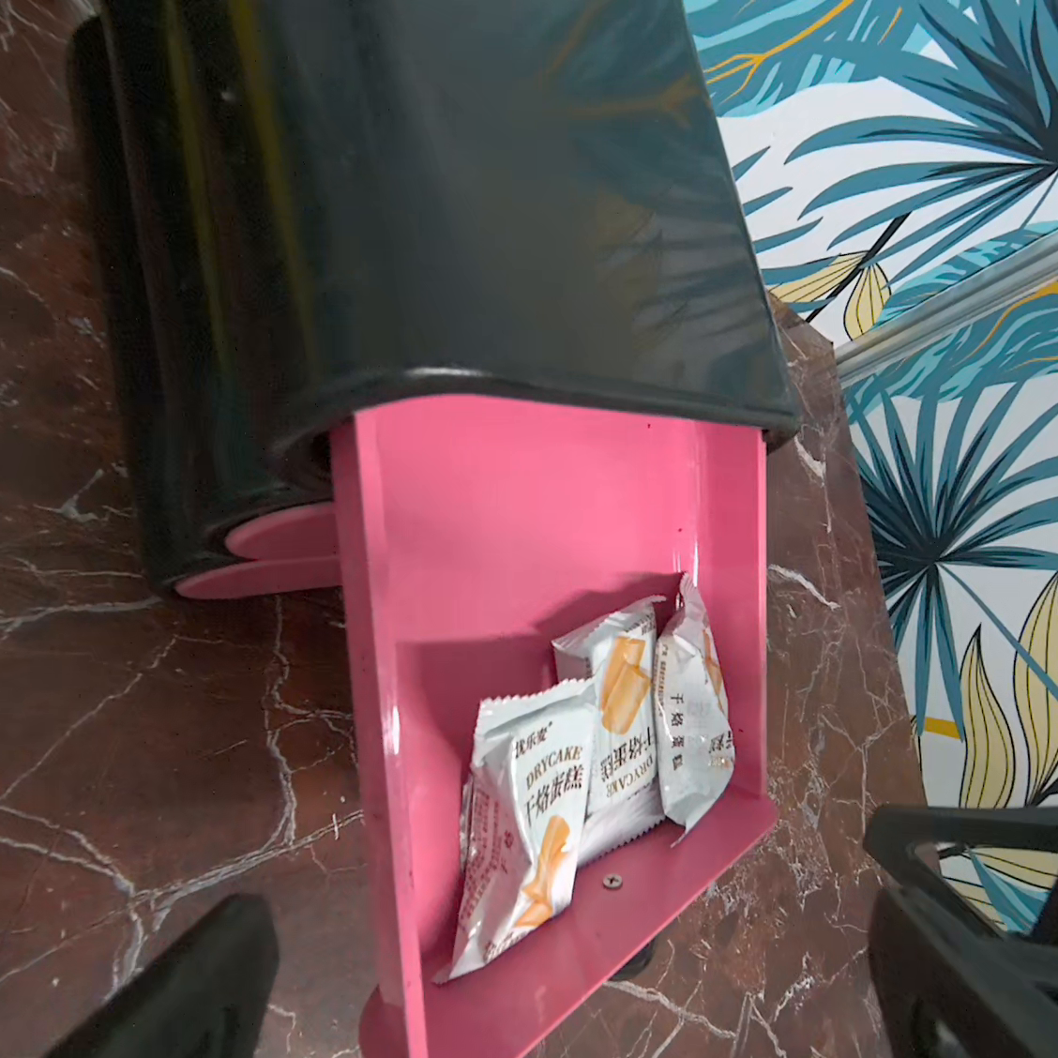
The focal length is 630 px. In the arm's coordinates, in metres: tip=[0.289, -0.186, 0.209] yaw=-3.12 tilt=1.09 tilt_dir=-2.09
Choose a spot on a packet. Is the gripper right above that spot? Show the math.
Packet: at (531, 736)
Spot straight below the gripper: (186, 874)
Error right in the picture ≈ 0.042 m
Error up in the picture ≈ 0.035 m
Picture right, in the arm's axes = (cos(yaw), sin(yaw)) = (cos(-3.12), sin(-3.12)) = (-1.000, -0.022)
Picture up, in the arm's axes = (-sin(yaw), cos(yaw)) = (0.022, -1.000)
Move = error right × picture right + error up × picture up = 0.042 × (-1.000, -0.022) + 0.035 × (0.022, -1.000) = (-0.041, -0.036) m
Goal = tip + move = (0.289, -0.186) + (-0.041, -0.036) = (0.248, -0.222) m
Distance to move = √((-0.041)² + (-0.036)²) = 0.055 m
Lined up (within 0.02 m)? 0.055 ≥ 0.02, so no
